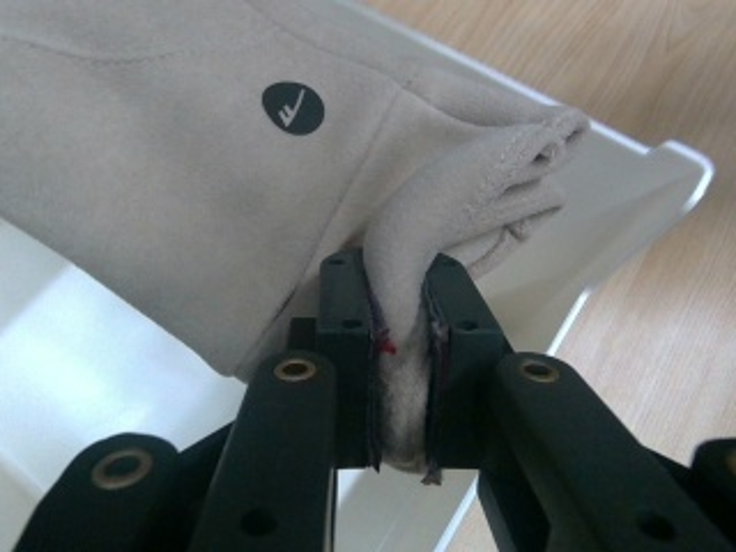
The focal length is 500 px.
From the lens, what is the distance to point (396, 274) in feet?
0.315

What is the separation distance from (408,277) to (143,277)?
0.071 metres

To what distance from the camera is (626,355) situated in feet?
0.877

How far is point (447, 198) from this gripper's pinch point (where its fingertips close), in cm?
2.8

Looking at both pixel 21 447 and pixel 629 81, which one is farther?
pixel 629 81

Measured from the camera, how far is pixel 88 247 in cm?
12.4

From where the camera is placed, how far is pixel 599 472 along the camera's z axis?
0.054m

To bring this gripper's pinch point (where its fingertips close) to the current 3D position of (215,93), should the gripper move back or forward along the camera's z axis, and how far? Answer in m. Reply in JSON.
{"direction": "forward", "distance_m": 0.028}

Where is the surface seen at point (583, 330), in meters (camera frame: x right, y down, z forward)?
(0.115, 0.029, 0.273)

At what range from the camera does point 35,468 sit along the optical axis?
8.99 inches

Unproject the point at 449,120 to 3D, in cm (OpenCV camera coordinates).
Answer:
(2.2, -4.2, 13.6)

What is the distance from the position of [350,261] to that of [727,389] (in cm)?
25.2

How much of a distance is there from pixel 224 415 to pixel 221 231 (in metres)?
0.145

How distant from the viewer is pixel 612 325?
274 mm

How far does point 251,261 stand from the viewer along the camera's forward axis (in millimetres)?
127

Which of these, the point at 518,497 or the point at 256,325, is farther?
the point at 256,325

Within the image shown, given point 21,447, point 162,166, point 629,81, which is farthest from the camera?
point 629,81

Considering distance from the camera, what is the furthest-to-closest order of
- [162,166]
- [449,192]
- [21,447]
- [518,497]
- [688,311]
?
[688,311] > [21,447] > [162,166] > [449,192] > [518,497]

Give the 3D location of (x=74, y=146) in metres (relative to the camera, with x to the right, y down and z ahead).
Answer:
(-0.079, -0.035, 0.129)

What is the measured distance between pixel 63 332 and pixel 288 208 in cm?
19.3

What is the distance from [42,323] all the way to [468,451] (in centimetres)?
25.7

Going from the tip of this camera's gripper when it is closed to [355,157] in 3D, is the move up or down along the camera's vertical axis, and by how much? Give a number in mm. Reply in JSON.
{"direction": "up", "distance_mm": 40}

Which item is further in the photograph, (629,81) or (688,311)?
(629,81)

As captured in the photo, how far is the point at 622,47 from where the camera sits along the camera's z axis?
0.357 metres

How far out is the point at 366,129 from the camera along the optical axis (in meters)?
0.138

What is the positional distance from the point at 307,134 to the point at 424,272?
0.064 metres

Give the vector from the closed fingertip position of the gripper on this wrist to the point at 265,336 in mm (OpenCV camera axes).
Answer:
(-28, 7, 6)
